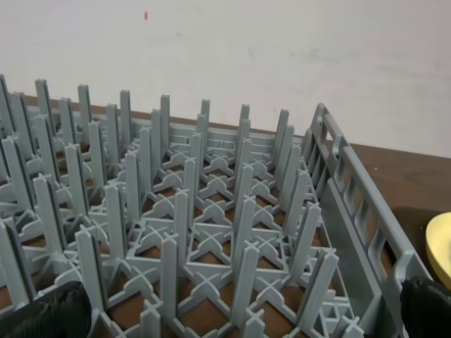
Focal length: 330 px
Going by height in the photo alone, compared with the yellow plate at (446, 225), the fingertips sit lower.
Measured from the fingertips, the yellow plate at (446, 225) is 39.3 centimeters away.
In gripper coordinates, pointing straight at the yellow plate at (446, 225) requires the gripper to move down.
